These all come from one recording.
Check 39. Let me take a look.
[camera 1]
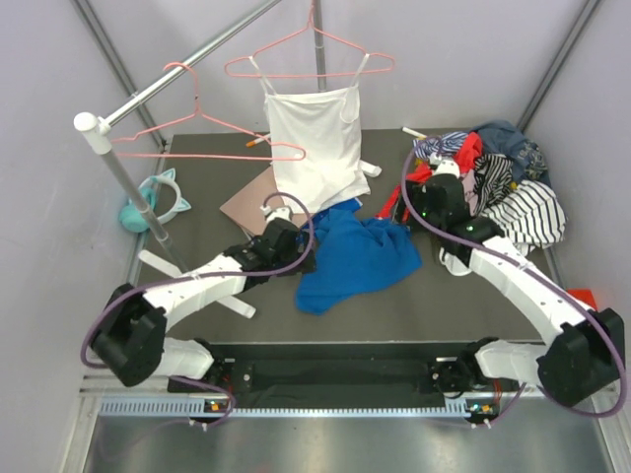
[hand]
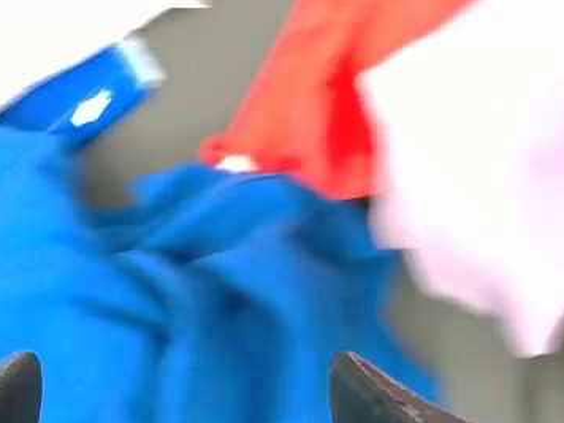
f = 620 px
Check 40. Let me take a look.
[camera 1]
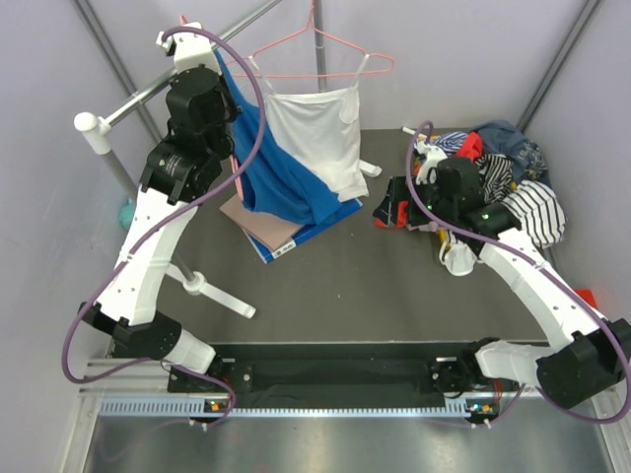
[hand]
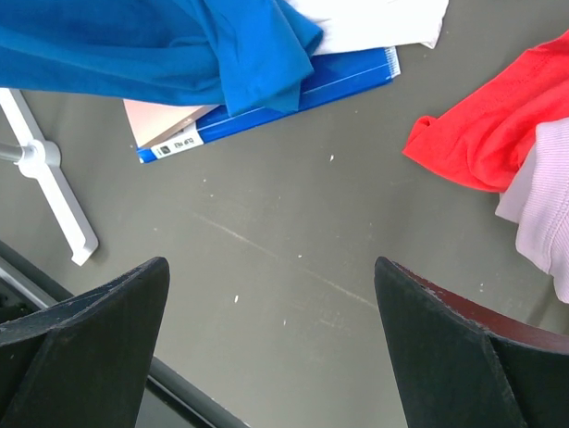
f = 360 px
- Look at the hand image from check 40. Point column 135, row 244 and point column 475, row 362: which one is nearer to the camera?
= point column 475, row 362
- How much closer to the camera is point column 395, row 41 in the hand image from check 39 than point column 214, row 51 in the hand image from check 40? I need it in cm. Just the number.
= 9.1
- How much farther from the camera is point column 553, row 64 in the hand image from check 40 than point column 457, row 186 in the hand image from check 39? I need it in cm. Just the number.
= 6.6
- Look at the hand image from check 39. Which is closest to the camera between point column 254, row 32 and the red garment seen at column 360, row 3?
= red garment seen at column 360, row 3
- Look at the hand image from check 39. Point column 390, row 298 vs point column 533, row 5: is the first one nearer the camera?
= no
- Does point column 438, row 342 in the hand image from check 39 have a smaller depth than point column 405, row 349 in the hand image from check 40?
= no
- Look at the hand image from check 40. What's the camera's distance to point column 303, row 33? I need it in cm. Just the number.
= 34.2
